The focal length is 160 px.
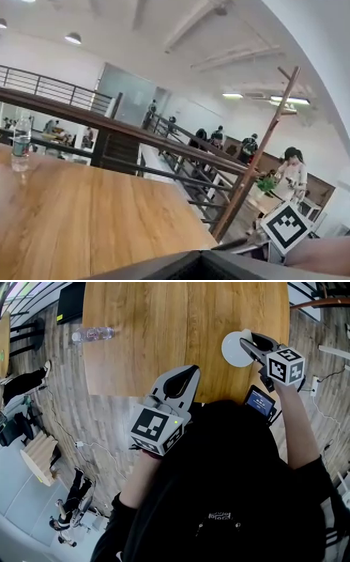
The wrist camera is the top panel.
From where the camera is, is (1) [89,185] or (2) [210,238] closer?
(2) [210,238]

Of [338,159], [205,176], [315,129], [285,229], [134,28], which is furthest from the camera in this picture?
[134,28]

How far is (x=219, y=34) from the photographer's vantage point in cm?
364.1

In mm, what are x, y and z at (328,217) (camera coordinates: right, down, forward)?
(3502, 1659, 2417)

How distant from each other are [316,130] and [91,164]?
4965mm

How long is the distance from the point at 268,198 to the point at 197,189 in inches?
40.85

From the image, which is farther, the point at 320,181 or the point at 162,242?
the point at 320,181

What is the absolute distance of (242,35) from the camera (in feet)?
10.561

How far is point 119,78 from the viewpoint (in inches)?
220.28

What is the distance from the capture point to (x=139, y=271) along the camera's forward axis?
6.8 centimetres

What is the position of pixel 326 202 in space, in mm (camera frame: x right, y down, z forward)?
(3557, 1352, 2623)

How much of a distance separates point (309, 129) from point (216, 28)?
11.678 feet

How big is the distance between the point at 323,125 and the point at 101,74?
22.438 feet

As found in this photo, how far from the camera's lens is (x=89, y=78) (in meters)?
5.165

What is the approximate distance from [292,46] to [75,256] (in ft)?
5.750

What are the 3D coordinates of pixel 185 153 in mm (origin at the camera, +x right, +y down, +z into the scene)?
(68, 86, 1045)

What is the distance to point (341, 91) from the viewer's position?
1301 millimetres

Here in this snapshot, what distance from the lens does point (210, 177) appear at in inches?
83.57

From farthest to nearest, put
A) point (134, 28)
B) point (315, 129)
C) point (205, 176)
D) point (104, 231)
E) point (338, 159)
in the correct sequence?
point (134, 28), point (315, 129), point (338, 159), point (205, 176), point (104, 231)

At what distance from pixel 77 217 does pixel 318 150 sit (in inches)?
190.50

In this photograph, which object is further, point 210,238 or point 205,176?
point 205,176

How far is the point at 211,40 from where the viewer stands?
13.294 feet

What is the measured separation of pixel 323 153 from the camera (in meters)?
3.068
